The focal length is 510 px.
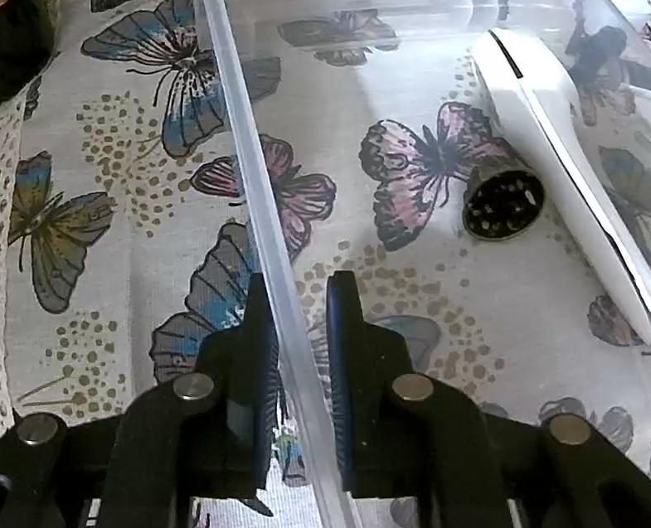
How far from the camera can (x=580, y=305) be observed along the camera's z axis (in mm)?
191

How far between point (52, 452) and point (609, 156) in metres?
0.226

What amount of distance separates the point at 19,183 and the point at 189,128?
79 mm

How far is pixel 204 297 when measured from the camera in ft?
0.580

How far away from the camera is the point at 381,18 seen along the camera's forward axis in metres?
0.235

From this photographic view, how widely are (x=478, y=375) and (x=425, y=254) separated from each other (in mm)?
51

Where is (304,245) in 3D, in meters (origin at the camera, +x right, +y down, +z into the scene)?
(-0.008, -0.007, 0.189)

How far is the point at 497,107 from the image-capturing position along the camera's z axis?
0.194 m

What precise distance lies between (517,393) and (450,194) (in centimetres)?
8.5

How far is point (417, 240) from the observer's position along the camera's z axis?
7.67 inches

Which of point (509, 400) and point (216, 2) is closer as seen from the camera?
point (216, 2)

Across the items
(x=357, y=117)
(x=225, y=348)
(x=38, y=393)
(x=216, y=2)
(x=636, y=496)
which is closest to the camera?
(x=636, y=496)

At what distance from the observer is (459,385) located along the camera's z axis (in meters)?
0.175

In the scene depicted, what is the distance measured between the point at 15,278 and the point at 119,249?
44 mm

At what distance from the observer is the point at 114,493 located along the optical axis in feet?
0.199

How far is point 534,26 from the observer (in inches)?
8.36

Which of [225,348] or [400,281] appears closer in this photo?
[225,348]

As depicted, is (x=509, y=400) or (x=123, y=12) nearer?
(x=509, y=400)

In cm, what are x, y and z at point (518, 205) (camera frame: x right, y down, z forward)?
(7.5, -2.0, 18.9)

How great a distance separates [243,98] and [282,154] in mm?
81

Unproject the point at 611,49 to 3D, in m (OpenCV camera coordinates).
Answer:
(0.120, -0.082, 0.173)

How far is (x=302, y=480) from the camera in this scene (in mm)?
158

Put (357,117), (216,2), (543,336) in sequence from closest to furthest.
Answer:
(216,2) → (543,336) → (357,117)
